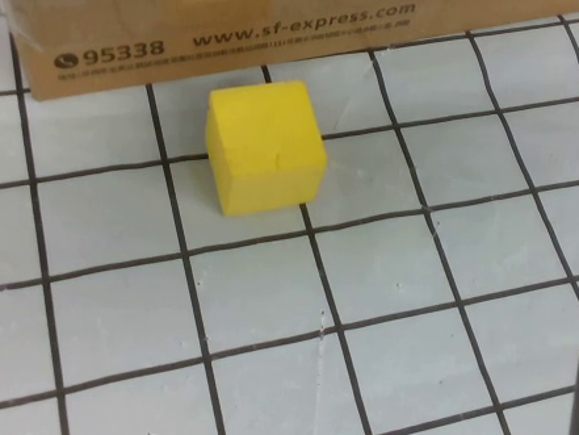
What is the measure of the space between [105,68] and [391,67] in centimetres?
12.9

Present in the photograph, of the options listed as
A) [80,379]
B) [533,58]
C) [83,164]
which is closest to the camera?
[80,379]

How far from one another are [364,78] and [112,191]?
12.4 cm

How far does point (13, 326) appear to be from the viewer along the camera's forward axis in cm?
28.9

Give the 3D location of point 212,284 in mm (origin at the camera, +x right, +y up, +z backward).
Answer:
(-29, -26, -304)

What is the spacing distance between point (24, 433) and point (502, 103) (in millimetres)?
242

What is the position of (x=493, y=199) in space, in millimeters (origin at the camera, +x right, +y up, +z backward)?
(88, 8, -338)

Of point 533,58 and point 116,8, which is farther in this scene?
point 533,58

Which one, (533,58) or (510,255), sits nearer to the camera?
(510,255)

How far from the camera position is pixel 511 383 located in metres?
0.300

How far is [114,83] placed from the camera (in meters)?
0.333

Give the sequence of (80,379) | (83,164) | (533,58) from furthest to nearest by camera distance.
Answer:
(533,58) > (83,164) > (80,379)

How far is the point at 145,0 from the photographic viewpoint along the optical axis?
0.286 meters

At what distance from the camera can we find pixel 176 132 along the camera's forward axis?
33.5 centimetres

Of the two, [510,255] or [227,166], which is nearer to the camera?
[227,166]

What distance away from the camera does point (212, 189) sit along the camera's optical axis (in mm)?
324

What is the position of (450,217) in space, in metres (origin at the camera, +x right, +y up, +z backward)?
(0.068, 0.000, -0.331)

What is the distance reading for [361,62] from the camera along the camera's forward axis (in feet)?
1.194

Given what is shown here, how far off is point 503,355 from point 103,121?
18.7 centimetres

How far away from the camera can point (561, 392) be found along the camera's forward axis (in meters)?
0.301

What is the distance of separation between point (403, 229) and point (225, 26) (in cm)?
10.9

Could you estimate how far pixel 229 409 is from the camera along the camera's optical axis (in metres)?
0.283

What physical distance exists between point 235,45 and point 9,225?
114 millimetres
